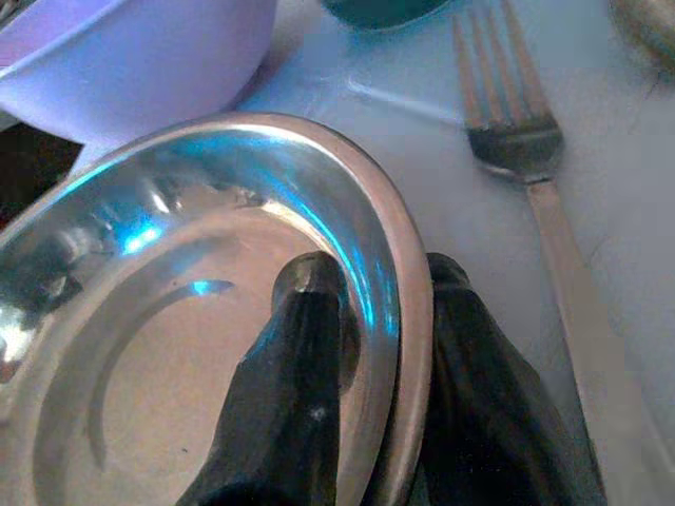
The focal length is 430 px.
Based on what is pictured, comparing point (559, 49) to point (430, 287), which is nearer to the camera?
point (430, 287)

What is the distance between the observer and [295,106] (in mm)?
161

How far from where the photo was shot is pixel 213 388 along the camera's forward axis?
0.402 ft

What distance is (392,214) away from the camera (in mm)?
94

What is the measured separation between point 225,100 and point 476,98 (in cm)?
9.4

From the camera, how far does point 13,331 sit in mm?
147

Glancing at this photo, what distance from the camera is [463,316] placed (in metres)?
0.072

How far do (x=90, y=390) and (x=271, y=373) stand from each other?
0.107 metres

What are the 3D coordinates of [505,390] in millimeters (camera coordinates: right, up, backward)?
(24, -21, -61)

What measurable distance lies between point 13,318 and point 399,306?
0.472 feet

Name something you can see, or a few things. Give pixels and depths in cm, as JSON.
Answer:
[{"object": "steel plate", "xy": [158, 349], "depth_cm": 14.0}, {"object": "fork", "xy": [533, 170], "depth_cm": 10.8}]

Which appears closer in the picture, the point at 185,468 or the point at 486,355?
the point at 486,355

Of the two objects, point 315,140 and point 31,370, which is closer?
point 315,140

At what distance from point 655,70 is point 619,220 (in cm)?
4.5

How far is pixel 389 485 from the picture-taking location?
6.1 cm

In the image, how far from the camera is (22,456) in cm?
12.9

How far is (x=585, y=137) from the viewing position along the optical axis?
109 mm

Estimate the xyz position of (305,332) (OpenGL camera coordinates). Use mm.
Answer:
(-5, -14, -70)
